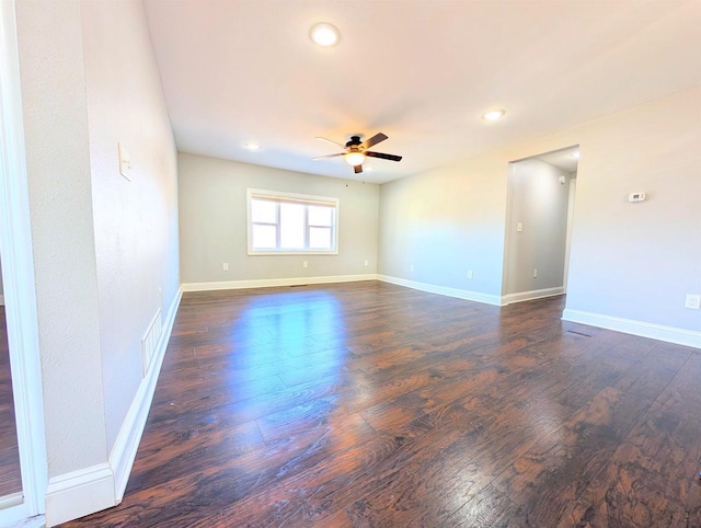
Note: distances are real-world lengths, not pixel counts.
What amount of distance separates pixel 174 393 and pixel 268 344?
880mm

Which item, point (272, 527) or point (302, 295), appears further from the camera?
point (302, 295)

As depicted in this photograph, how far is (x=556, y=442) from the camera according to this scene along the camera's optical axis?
130 cm

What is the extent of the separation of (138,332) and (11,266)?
77 centimetres

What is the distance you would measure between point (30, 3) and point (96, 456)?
4.49 feet

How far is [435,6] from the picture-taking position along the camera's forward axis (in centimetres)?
161

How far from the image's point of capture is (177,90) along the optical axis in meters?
2.59

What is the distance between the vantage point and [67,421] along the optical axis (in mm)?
861

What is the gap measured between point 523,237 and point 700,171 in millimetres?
2027

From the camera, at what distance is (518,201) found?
424 centimetres

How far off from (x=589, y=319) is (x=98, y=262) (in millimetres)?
4408

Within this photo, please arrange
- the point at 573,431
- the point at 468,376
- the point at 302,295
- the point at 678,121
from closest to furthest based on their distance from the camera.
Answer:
1. the point at 573,431
2. the point at 468,376
3. the point at 678,121
4. the point at 302,295

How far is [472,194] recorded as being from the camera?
4508 mm

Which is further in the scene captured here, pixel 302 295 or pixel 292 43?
pixel 302 295

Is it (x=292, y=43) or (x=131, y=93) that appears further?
(x=292, y=43)

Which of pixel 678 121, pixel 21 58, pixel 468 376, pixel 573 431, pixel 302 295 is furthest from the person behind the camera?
pixel 302 295

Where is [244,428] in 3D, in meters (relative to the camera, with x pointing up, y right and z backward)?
(-0.82, -0.53, -1.35)

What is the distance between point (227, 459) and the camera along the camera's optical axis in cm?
116

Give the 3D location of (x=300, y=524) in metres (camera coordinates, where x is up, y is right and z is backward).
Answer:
(-0.86, -0.16, -0.89)

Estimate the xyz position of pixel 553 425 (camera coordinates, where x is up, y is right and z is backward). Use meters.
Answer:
(-0.85, 1.06, -1.42)

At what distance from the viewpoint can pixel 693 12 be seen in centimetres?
164

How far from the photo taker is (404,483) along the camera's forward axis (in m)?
1.06

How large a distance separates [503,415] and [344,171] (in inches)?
189
